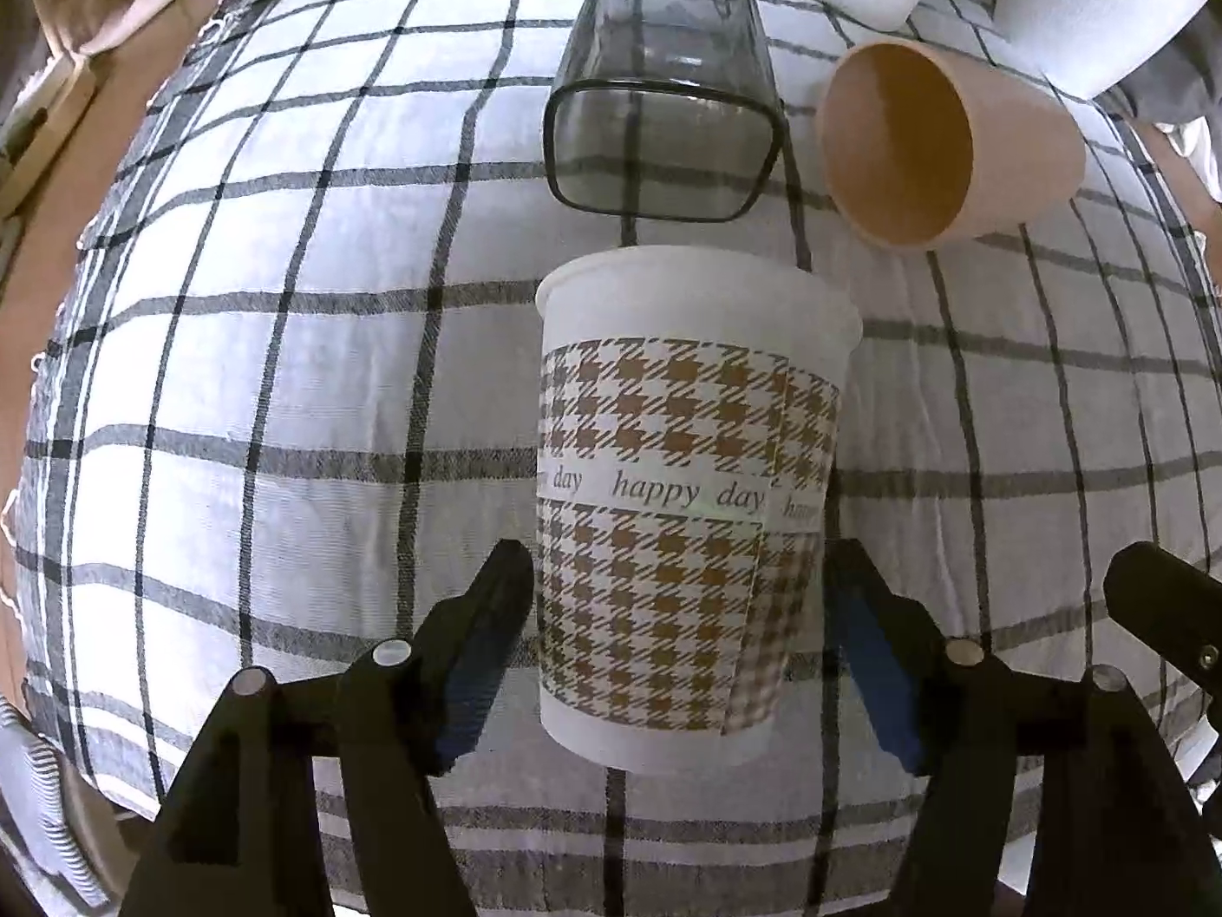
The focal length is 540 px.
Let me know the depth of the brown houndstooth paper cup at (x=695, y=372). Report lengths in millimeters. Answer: roughly 85 millimeters
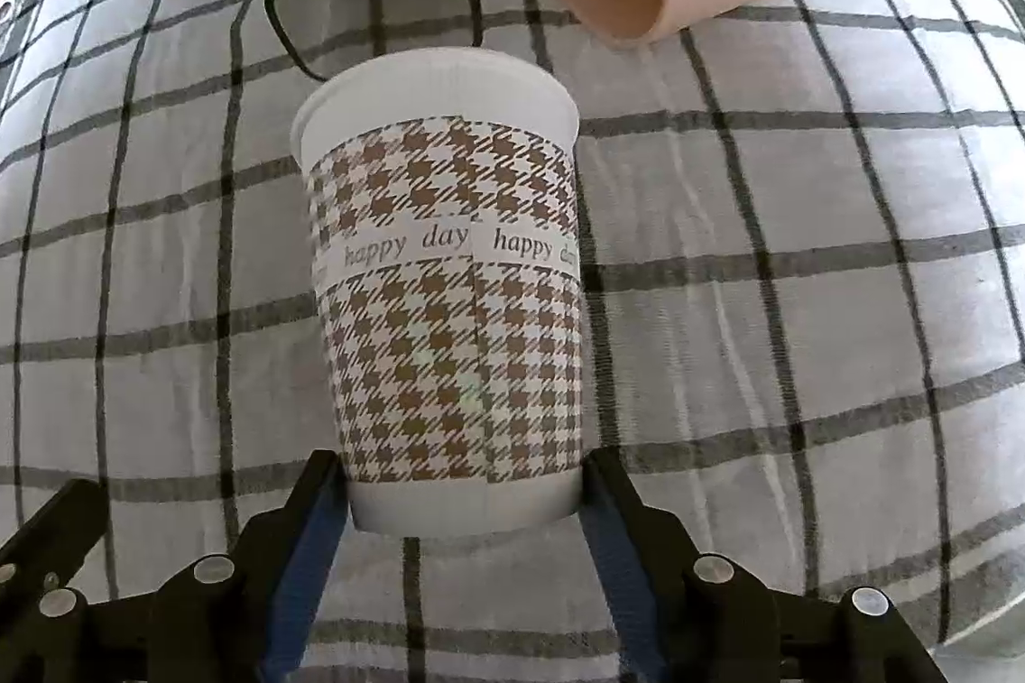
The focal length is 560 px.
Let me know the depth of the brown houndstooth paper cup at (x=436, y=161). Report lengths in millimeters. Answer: roughly 94 millimeters
